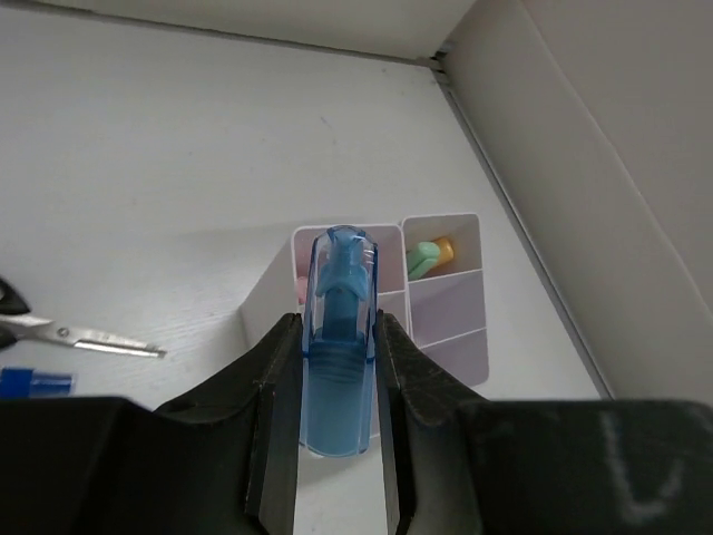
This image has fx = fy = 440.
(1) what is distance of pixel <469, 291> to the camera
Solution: Looking through the camera, pixel <469, 291> is about 413 mm away.
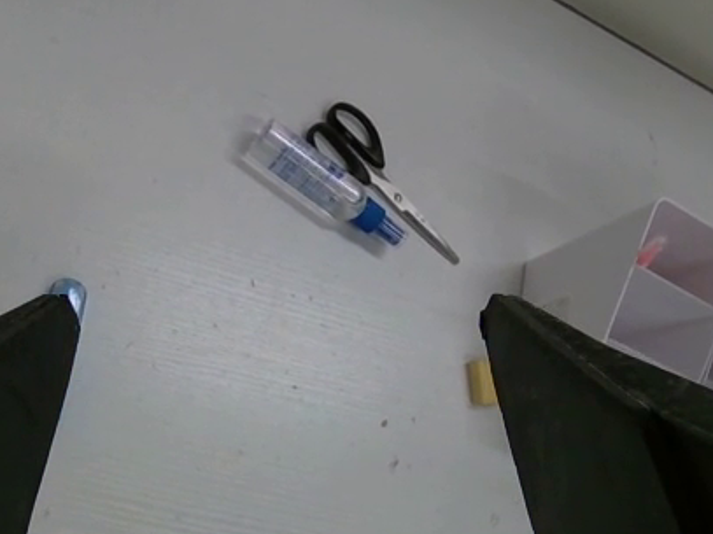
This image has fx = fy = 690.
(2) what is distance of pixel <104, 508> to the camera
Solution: Looking through the camera, pixel <104, 508> is about 368 mm away.
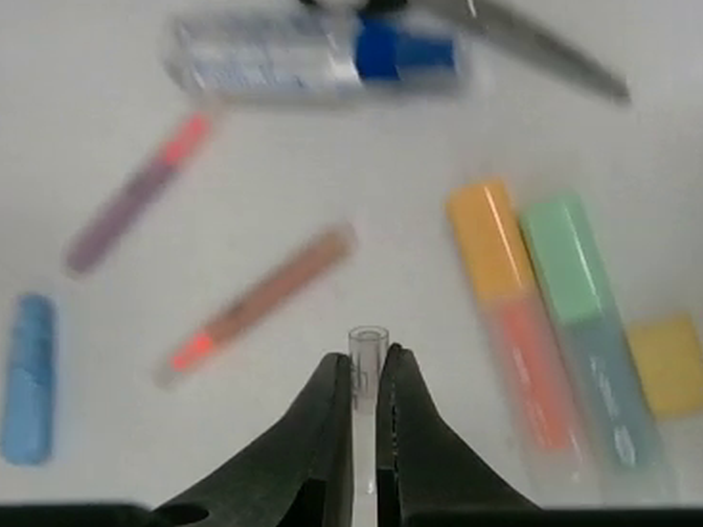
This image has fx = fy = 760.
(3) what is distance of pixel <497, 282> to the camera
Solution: Looking through the camera, pixel <497, 282> is about 269 mm away.
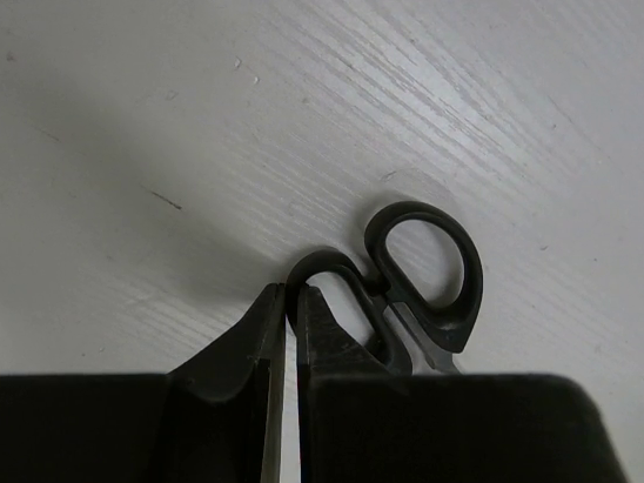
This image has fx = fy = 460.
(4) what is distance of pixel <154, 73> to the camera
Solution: Looking through the camera, pixel <154, 73> is about 121 mm away.
